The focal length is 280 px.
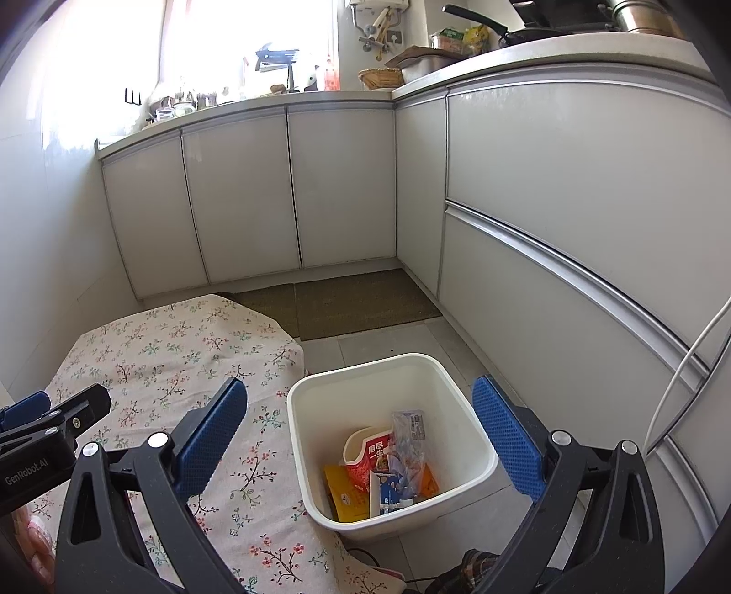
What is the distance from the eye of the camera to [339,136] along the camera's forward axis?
896 mm

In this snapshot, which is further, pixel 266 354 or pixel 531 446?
pixel 266 354

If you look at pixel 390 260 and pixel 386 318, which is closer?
pixel 386 318

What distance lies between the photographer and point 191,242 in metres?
0.951

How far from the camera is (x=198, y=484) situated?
61mm

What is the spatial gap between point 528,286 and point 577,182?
0.736 feet

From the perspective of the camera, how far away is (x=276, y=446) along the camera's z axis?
289 mm

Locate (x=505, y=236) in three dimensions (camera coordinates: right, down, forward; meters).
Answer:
(0.298, -0.134, 0.508)

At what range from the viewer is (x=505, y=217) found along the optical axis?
0.493m

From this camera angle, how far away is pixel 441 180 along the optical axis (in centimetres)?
71.1

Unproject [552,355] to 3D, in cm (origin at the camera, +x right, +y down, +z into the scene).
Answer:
(34.9, 9.5, 41.6)

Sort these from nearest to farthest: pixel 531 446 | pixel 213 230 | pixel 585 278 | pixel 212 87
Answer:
pixel 531 446 < pixel 585 278 < pixel 213 230 < pixel 212 87

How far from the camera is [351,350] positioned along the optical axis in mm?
829

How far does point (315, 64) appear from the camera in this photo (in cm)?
106.5

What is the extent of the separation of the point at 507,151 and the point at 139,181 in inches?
46.97

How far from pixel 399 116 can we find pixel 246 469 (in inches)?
43.13

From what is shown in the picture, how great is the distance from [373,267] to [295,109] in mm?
735

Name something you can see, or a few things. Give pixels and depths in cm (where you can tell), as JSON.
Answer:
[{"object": "white bin", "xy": [462, 393]}, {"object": "trash", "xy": [389, 462], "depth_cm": 43.9}]
